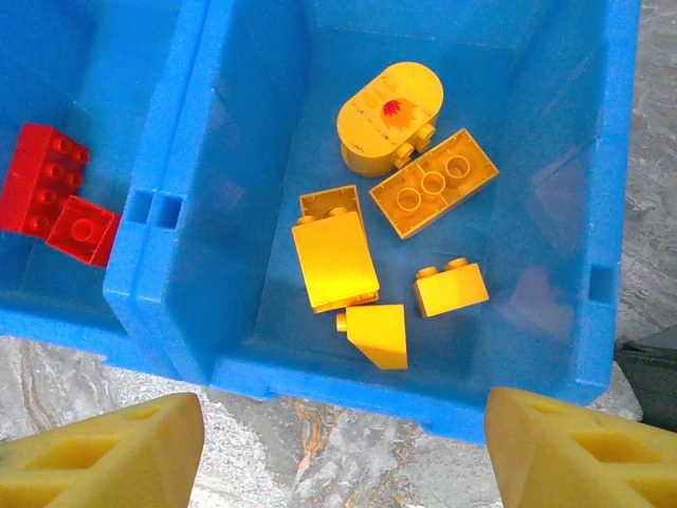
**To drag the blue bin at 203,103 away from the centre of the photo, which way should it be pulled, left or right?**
left

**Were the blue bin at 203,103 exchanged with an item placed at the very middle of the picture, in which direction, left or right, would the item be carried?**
left

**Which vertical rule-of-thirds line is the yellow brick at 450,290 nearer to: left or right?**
right

